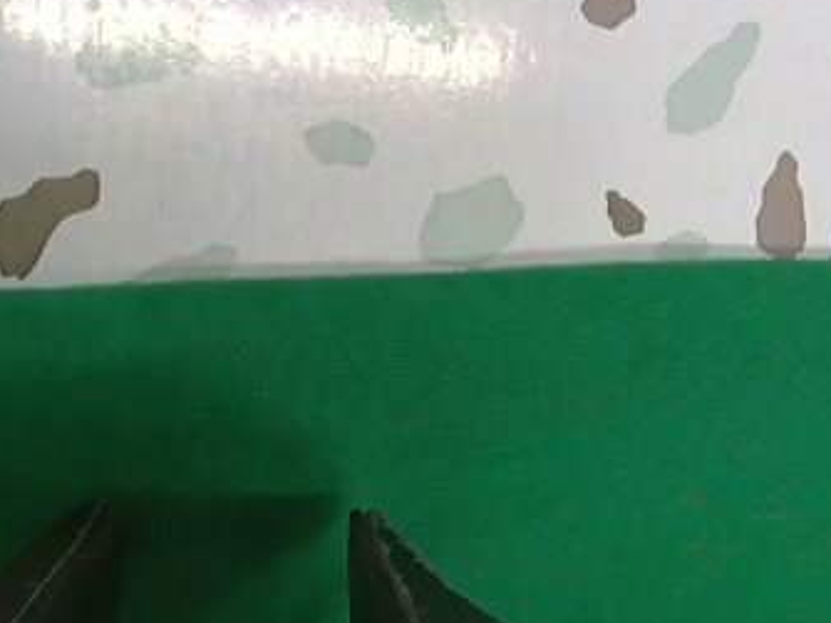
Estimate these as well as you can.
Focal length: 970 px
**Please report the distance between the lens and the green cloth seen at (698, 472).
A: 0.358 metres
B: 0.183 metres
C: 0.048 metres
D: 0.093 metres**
B

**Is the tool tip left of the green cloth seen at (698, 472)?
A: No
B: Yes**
B

